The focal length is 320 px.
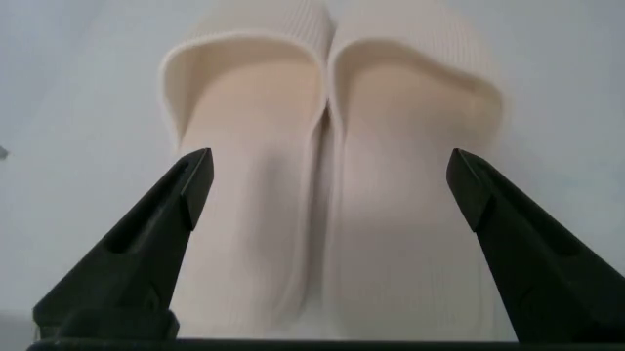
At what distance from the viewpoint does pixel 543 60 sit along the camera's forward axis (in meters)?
0.267

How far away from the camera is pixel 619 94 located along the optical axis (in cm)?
25.1

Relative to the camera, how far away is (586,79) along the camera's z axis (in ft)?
0.853

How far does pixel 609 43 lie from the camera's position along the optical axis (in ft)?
0.867

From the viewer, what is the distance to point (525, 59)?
268mm

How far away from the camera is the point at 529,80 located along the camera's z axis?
0.262 metres

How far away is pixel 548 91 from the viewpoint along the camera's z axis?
25.6cm

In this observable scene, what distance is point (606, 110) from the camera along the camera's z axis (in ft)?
0.800

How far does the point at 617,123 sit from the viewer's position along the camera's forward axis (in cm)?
23.6
